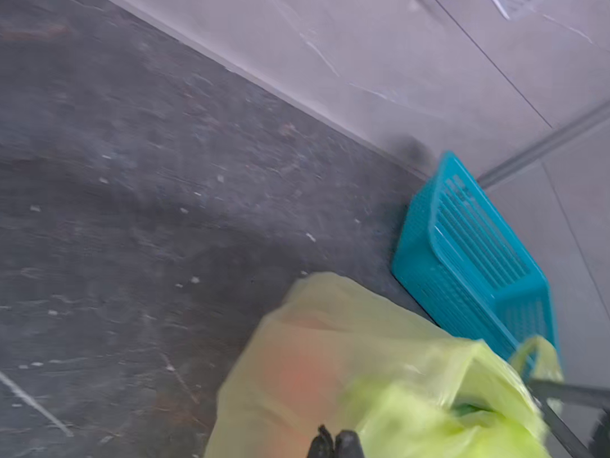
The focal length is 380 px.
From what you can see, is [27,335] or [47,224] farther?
[47,224]

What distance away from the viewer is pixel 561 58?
61.4 centimetres

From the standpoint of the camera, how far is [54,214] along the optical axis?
0.319 metres

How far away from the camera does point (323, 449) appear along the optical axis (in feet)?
0.286

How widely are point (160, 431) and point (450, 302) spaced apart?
0.414m

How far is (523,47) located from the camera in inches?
23.17

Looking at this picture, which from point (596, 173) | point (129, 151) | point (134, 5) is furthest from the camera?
point (596, 173)

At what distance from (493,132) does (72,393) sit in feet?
2.553

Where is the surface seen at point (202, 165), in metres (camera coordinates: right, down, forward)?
(-0.112, -0.065, 0.432)

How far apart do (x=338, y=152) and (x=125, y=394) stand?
44.6cm

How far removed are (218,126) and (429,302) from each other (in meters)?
0.380

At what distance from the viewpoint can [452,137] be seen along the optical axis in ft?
2.447

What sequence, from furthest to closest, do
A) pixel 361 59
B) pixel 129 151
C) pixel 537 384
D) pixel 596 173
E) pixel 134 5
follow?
1. pixel 596 173
2. pixel 361 59
3. pixel 134 5
4. pixel 129 151
5. pixel 537 384

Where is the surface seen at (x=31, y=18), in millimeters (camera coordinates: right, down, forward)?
(-253, -182, 381)

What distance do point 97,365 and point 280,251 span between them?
216 mm

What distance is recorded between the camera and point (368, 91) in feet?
2.067

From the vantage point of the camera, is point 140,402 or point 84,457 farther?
point 140,402

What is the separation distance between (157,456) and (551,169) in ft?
2.739

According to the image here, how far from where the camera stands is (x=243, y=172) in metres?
0.467

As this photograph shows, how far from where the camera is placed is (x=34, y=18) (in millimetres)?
384

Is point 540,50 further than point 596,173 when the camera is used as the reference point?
No

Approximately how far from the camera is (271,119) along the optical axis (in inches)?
21.40

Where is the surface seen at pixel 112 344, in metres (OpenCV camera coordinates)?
(-0.148, 0.084, 0.302)
